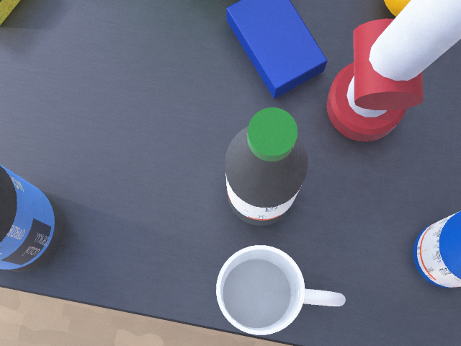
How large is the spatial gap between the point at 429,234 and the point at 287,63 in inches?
7.58

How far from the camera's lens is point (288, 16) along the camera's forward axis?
0.68 metres

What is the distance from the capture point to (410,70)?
527 mm

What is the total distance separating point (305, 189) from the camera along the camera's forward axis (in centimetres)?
67.8

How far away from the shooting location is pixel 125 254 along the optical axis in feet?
2.19

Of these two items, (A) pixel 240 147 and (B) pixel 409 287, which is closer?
(A) pixel 240 147

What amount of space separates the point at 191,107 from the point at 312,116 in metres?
0.11

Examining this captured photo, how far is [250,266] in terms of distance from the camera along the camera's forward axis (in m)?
0.66

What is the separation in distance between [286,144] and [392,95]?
0.479ft

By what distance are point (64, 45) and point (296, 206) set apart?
0.868 ft

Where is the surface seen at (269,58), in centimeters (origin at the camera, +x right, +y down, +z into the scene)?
(3.5, -10.2, 66.8)

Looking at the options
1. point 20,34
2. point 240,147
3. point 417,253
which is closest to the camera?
point 240,147

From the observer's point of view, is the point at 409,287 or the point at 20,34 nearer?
the point at 409,287

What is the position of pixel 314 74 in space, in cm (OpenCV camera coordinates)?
(7.7, -9.0, 69.0)

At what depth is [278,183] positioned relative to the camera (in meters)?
0.51

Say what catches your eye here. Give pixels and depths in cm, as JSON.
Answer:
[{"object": "box", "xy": [276, 42], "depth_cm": 67.1}]

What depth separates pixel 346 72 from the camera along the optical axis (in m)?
0.66

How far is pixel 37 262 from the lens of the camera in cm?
64.1
